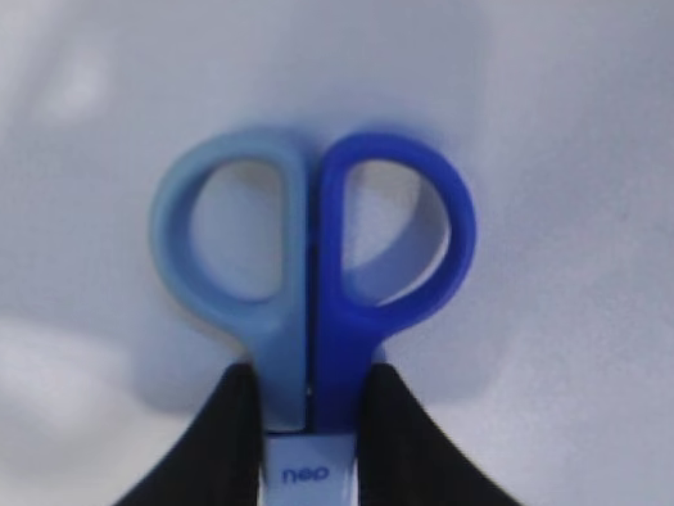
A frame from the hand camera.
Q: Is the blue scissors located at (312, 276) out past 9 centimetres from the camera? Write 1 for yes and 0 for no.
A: 1
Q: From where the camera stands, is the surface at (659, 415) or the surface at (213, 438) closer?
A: The surface at (213, 438).
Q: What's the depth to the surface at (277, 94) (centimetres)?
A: 10.0 centimetres.
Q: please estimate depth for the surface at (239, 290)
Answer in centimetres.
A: 11.1 centimetres.
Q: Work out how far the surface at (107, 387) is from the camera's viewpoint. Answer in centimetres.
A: 11.7 centimetres.
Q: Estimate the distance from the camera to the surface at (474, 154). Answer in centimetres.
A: 10.6 centimetres.
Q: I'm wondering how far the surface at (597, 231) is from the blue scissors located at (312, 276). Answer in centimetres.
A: 5.1 centimetres.
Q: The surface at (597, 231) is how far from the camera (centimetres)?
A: 11.4 centimetres.
